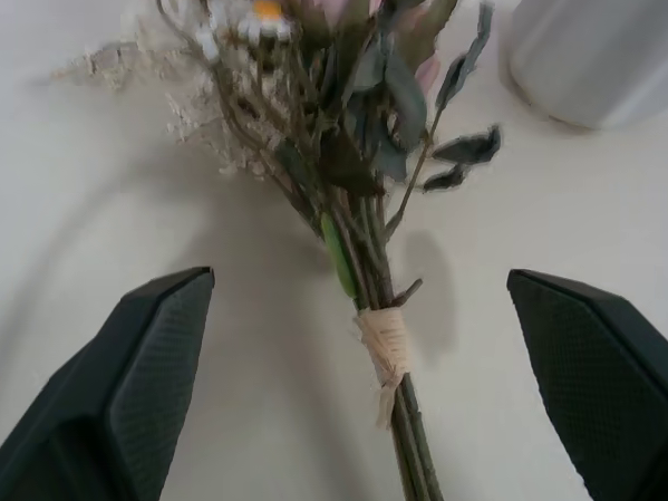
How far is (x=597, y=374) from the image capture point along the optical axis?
0.071 meters

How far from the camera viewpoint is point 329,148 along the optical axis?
5.30 inches

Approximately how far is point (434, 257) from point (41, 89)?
7.10 inches

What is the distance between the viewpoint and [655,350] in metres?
0.064

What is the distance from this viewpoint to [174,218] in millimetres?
164

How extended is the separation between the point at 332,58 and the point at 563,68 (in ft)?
0.386

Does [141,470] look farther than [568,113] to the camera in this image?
No

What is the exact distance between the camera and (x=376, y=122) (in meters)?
0.143

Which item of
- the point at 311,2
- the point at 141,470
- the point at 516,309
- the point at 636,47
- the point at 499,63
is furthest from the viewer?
the point at 499,63

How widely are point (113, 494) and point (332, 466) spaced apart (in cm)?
8.2

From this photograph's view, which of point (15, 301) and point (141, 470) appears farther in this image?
point (15, 301)

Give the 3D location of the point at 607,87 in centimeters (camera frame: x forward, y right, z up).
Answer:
(18.4, 11.6, 6.9)

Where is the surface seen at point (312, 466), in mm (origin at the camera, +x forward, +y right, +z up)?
(130, -6, -64)

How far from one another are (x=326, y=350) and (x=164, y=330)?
82mm

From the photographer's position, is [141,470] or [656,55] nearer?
[141,470]

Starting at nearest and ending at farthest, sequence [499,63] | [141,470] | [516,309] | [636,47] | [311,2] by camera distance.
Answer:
[141,470], [516,309], [311,2], [636,47], [499,63]

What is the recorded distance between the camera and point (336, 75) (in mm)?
134

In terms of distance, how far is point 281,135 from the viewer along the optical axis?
0.146 meters

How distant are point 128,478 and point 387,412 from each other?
79 mm

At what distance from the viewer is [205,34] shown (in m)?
0.139

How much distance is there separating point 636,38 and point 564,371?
152mm

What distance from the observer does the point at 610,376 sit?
2.68 inches

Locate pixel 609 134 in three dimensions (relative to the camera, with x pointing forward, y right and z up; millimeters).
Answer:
(204, 129, 55)
